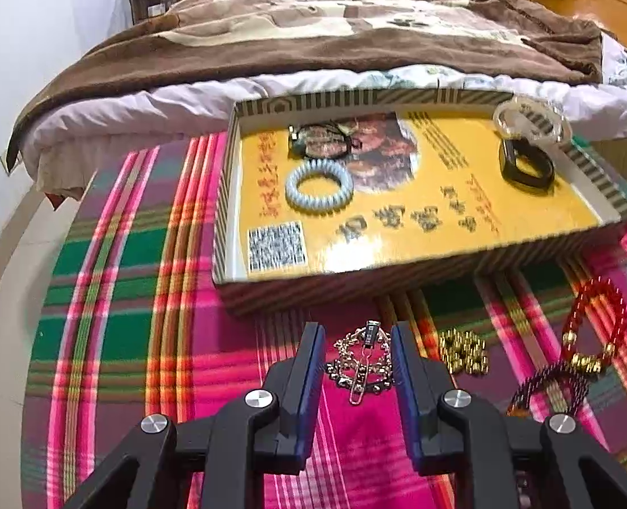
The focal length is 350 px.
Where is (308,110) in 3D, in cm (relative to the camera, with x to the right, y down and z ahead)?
(-0.8, -15.0, 34.4)

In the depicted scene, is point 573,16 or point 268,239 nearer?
point 268,239

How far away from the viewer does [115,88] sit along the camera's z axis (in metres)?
0.543

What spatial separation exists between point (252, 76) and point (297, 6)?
0.660m

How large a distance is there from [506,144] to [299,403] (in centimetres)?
30.7

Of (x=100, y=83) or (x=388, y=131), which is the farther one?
(x=100, y=83)

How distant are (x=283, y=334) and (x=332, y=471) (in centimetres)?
8.2

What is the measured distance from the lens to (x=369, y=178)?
0.912ft

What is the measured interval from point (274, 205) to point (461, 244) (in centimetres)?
14.1

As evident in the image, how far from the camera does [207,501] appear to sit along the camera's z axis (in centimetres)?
4.7

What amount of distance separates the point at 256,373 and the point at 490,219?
199mm

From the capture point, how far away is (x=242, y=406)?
75mm

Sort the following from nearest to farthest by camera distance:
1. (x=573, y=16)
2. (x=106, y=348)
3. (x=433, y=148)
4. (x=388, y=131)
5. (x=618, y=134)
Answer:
(x=106, y=348) → (x=433, y=148) → (x=388, y=131) → (x=618, y=134) → (x=573, y=16)

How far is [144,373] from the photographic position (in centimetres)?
18.1

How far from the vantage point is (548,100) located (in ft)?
1.892

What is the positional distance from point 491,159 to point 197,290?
0.283 metres

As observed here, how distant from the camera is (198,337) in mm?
197

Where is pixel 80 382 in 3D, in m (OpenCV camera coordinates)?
(-0.151, 0.081, 0.175)

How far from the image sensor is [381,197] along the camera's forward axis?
10.32 inches

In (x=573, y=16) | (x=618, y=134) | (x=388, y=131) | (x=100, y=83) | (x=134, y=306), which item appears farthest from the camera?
(x=573, y=16)

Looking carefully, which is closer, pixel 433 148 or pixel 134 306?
pixel 134 306

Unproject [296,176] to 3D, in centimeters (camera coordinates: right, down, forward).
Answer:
(-1.4, -6.2, 27.6)

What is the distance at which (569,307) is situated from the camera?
0.619ft
